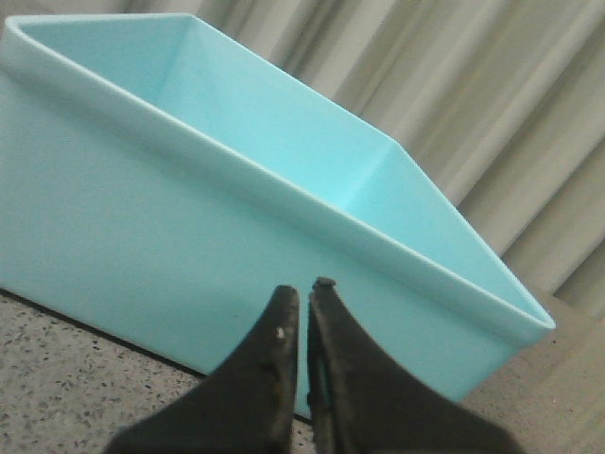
### Sideways, where's the blue box at pixel [142, 218] compared to the fingertips?
Left: 6 cm.

### Still short of the blue box at pixel [142, 218] after the jaws advance 4.1 cm straight ahead?
Yes.

